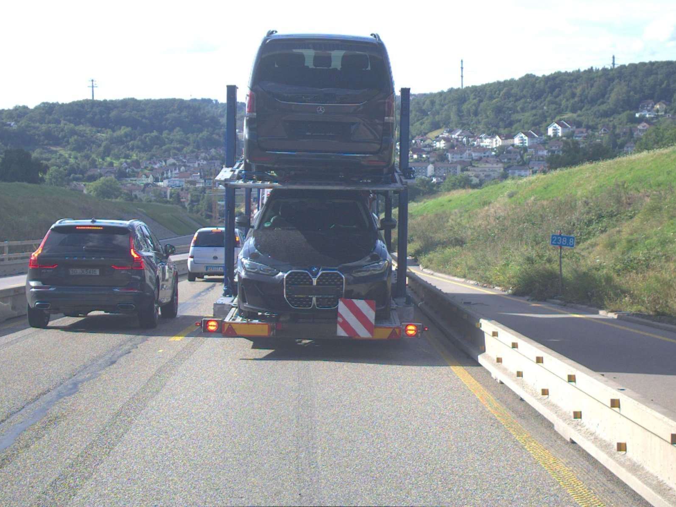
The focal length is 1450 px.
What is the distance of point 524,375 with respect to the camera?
45.0 ft

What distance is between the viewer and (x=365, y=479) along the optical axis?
8679mm

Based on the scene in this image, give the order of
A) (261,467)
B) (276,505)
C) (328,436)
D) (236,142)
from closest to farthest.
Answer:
(276,505)
(261,467)
(328,436)
(236,142)

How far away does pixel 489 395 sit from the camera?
43.7 feet

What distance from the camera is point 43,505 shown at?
26.0 feet

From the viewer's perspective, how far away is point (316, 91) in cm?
1683

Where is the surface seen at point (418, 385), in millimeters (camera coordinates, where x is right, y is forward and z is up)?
(790, 14160, -1282)

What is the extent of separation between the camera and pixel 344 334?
1637 centimetres

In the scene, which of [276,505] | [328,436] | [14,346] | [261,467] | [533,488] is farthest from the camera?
[14,346]

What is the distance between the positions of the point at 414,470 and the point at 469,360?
7.72 m

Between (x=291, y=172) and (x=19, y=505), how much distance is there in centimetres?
1099

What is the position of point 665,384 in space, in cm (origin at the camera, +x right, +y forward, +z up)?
(326, 1444, -130)

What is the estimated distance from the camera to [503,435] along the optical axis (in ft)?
34.9

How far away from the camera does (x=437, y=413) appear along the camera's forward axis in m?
12.0

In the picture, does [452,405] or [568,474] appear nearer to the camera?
[568,474]

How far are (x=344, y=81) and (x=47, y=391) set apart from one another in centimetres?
555

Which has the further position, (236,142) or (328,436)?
(236,142)

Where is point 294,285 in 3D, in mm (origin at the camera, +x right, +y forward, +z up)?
(-488, 16279, -358)

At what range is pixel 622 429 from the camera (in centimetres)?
916

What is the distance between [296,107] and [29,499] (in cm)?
945

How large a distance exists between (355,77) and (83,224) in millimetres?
5503

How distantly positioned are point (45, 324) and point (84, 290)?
83 centimetres

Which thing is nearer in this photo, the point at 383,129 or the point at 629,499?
the point at 629,499
